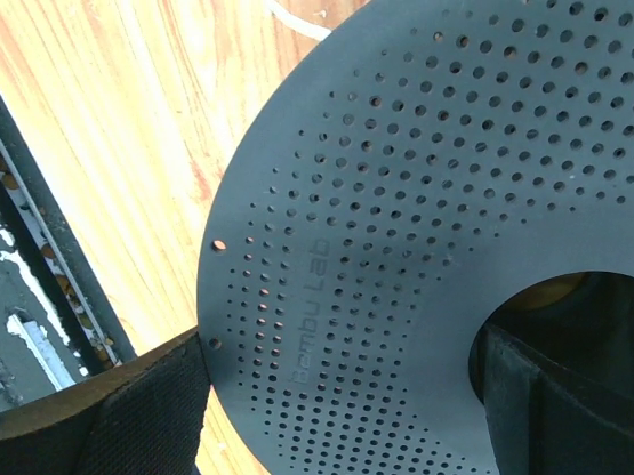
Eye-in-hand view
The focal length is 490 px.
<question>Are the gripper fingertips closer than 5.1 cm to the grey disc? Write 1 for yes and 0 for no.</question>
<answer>0</answer>
